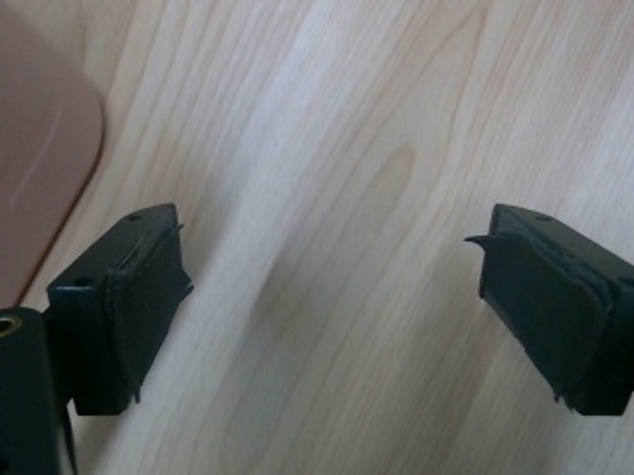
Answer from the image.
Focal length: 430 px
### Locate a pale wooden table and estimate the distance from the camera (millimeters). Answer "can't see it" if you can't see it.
(357,149), 127 mm

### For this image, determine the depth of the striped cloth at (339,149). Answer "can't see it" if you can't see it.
can't see it

